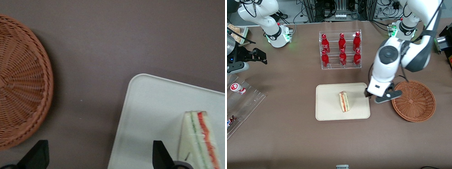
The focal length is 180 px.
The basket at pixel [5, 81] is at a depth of 0.41 m.
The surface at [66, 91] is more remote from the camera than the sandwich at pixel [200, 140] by 0.11 m.
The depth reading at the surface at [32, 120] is 0.38 m.
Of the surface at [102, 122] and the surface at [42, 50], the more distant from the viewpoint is the surface at [102, 122].
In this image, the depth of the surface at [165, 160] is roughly 0.11 m.
